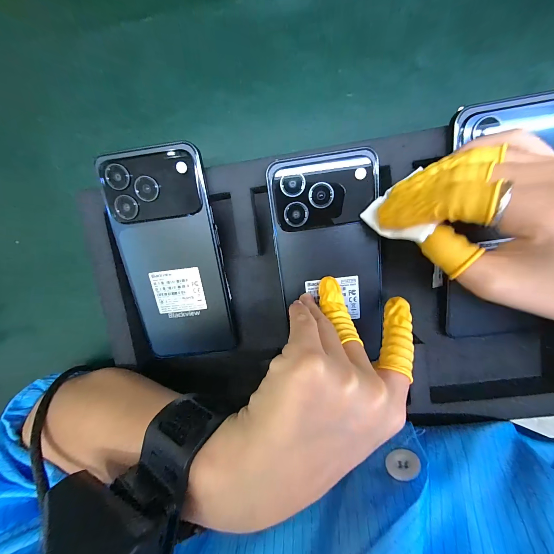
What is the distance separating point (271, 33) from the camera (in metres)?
0.20

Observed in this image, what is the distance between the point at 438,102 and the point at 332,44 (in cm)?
9.3

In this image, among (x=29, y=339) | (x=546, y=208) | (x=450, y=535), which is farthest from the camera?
(x=29, y=339)

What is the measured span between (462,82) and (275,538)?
0.33 m

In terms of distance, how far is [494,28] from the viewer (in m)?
0.19

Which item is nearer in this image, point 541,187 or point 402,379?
point 541,187

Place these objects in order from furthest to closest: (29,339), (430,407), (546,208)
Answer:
(29,339), (430,407), (546,208)

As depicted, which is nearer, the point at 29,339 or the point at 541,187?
the point at 541,187

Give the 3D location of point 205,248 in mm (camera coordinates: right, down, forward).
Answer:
(-54, -21, 189)

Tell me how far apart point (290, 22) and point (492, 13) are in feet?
0.48

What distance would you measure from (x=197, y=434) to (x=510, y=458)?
7.62 inches

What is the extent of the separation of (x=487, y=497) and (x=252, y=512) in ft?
0.43

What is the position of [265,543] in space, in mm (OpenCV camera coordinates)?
(-7, 151, 143)

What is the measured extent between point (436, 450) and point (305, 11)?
32.3 cm

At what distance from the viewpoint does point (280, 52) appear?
199 millimetres

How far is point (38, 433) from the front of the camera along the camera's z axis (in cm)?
16.0

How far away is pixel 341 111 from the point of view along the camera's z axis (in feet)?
0.66

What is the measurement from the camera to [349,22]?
19.2cm

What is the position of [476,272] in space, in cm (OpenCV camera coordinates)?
(10.2, -0.2, 12.9)

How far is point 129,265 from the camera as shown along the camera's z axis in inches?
7.59

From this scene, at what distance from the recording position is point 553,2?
18.6 cm

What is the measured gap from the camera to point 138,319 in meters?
0.21
